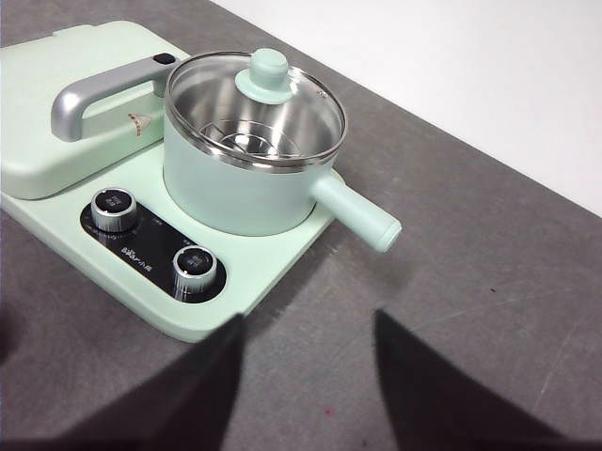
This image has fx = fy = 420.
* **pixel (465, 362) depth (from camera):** 17 in.
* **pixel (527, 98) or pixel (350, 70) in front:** Pixel (527, 98).
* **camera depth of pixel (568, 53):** 23 in.
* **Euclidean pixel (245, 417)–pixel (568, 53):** 25 in.
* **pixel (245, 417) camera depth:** 13 in.
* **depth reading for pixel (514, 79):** 25 in.
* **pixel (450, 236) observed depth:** 22 in.
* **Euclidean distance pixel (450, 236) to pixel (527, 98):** 11 in.
